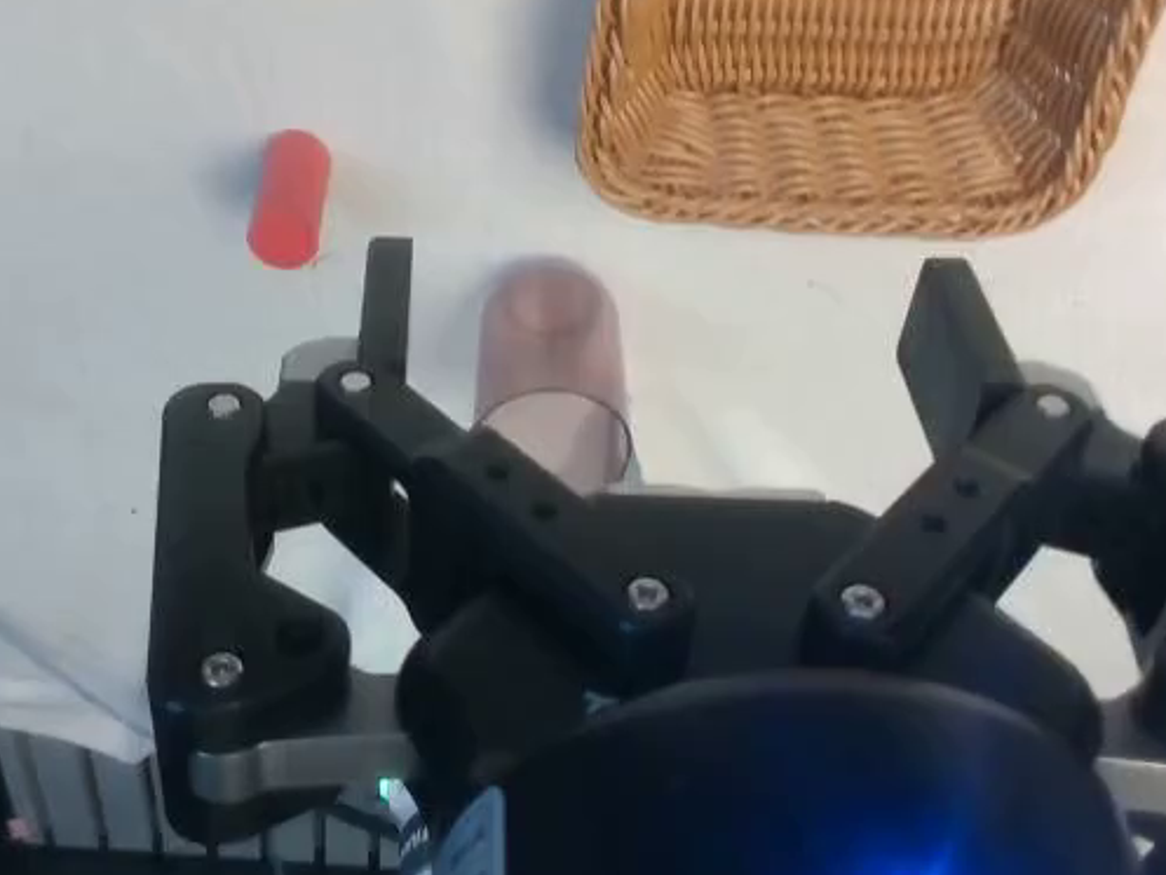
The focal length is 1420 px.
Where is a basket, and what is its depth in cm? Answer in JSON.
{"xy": [855, 64], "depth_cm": 56.6}
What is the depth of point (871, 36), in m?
0.56
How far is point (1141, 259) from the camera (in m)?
0.64
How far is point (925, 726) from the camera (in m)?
0.11
